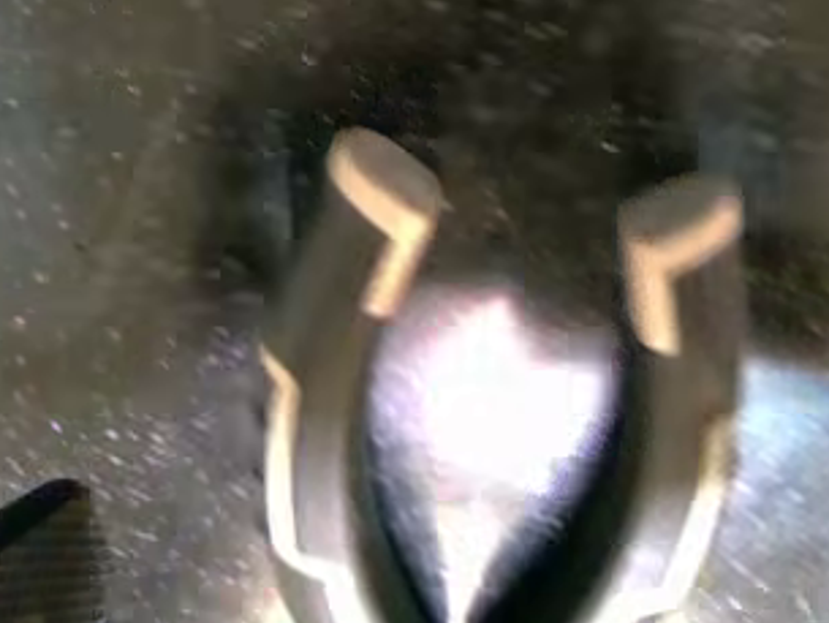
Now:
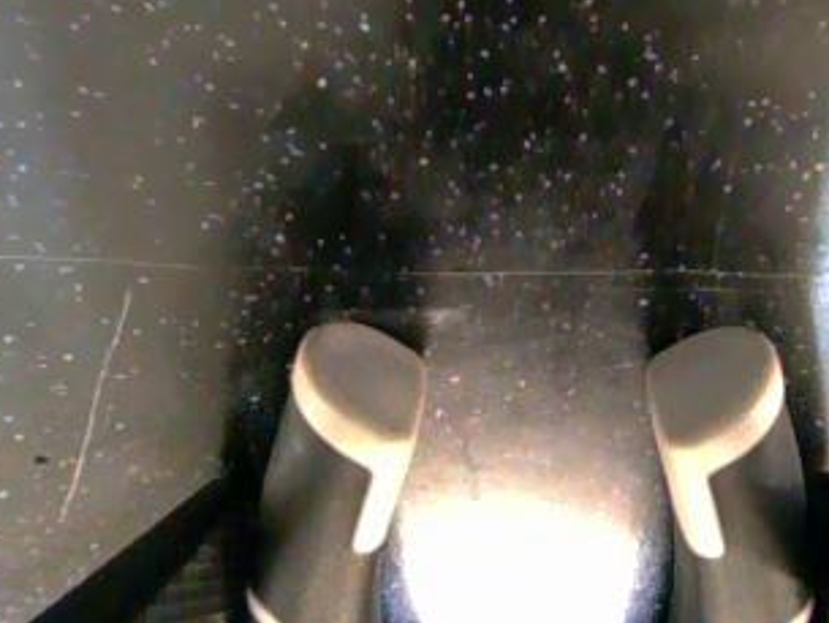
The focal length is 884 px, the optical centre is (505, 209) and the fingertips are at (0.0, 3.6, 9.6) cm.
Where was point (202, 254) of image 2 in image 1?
[241, 73]
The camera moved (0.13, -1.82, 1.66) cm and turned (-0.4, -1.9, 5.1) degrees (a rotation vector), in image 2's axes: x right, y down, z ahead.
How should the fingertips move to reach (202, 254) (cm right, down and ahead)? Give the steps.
In image 1: (241, 73)
Lens distortion: small
With the camera's turn undone = (241, 73) rotated by (0.4, 1.9, -5.1) degrees = (261, 91)
Parallax in y = 91 − 254 = -163 px
Pixels from centre = 91 − 209 = -118 px
Depth = (focal length × move down − pixels from centre × move ahead) ÷ parallax = (884 × (-1.82) − (-118) × 1.66) ÷ (-163) = (-1608.88 − (-195.88)) ÷ (-163) = -1413 ÷ (-163) = 8.7 cm
Right of the camera = (x − centre x) × depth ÷ focal length = (202 − 505) × 8.7 ÷ 884 = -3.0 cm
Down from the camera = (y − centre y) × depth ÷ focal length = (254 − 209) × 8.7 ÷ 884 = 0.4 cm
Offset = (right, down, depth) − fingertips = (-3.0, 0.4, 8.7) − (0.0, 3.6, 9.6) = (-3.0, -3.2, -0.9) cm
Between the fingers? no
